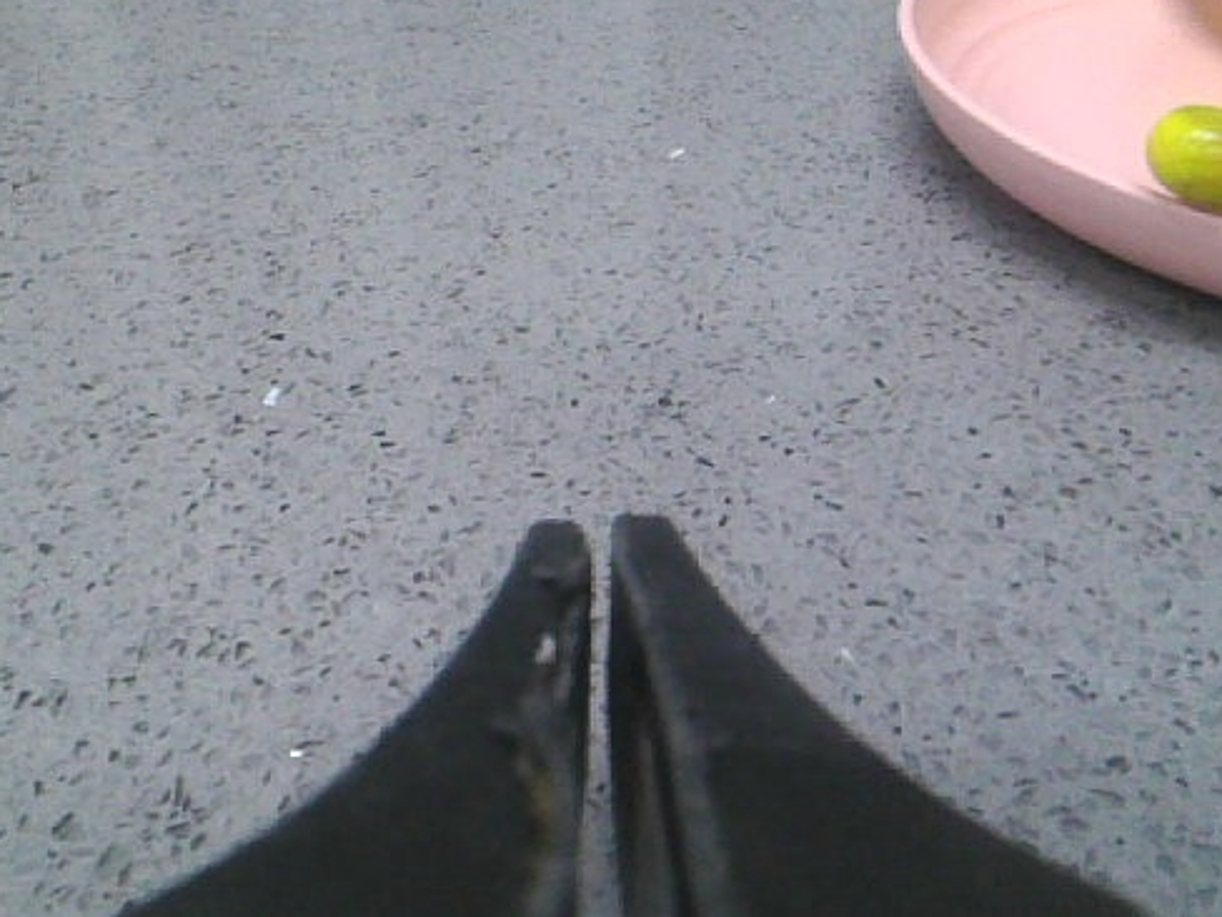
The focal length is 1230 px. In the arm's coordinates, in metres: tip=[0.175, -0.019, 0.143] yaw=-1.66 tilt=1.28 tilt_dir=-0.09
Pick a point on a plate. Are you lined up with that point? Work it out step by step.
Plate: pixel (1042, 66)
Where the gripper would land if lowered straight down: (576, 908)
Gap right in the image ≈ 0.120 m
Gap up in the image ≈ 0.226 m
Image right, in the arm's axes = (cos(yaw), sin(yaw)) = (cos(-1.66), sin(-1.66)) = (-0.089, -0.996)
Image up, in the arm's axes = (-sin(yaw), cos(yaw)) = (0.996, -0.089)
Move = gap right × image right + gap up × image up = 0.120 × (-0.089, -0.996) + 0.226 × (0.996, -0.089) = (0.214, -0.140) m
Target = tip + move = (0.175, -0.019) + (0.214, -0.140) = (0.389, -0.159) m
Length of the move = √(0.214² + (-0.140)²) = 0.256 m
Lined up (within 0.02 m)? 0.256 ≥ 0.02, so no
